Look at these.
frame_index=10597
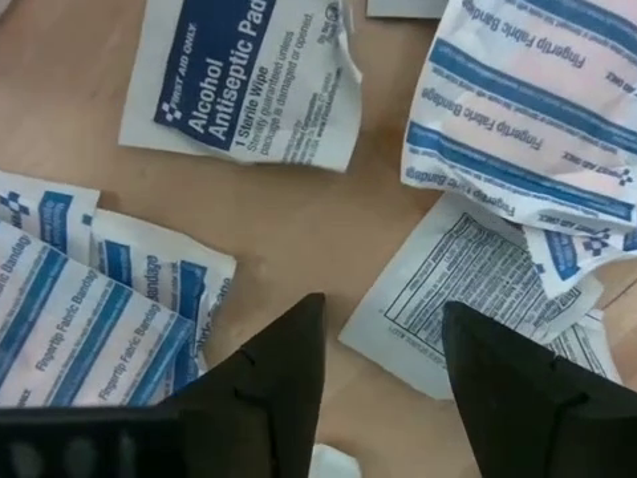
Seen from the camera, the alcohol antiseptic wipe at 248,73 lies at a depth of 9.4 cm.
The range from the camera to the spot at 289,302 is 10.9 cm.
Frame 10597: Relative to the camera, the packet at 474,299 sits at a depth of 10.8 cm.
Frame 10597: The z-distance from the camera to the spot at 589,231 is 9.5 cm.
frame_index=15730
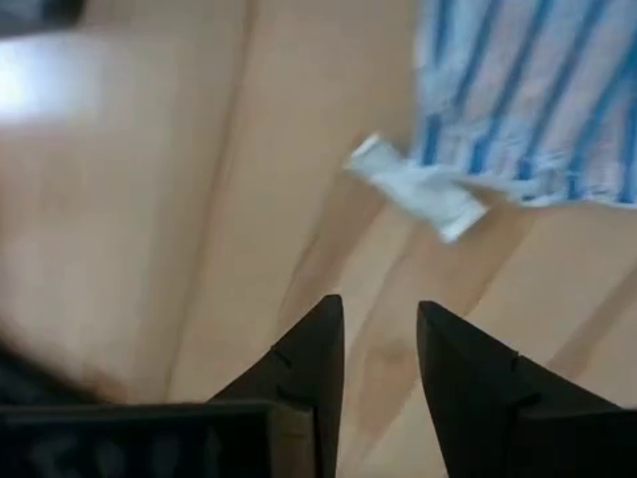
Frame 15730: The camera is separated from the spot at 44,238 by 29.4 cm.
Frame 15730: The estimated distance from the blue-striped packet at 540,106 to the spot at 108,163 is 22.0 cm.
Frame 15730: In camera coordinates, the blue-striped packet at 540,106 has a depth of 15.5 cm.
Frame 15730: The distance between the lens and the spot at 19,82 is 24.4 cm.
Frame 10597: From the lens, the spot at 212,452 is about 4.3 cm away.
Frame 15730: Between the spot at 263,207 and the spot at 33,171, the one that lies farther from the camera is the spot at 33,171.
